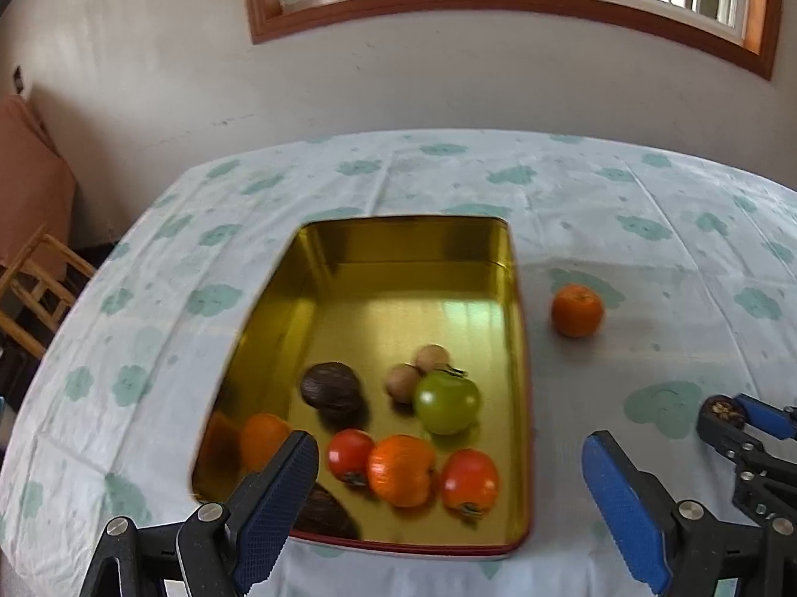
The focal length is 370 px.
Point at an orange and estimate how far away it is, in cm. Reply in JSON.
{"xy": [400, 464], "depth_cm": 17.3}
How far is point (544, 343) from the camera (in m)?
0.26
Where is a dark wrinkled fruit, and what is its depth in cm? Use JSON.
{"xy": [331, 385], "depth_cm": 21.0}
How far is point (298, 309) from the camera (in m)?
0.29
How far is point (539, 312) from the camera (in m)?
0.28
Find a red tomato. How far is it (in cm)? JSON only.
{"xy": [348, 450], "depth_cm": 18.5}
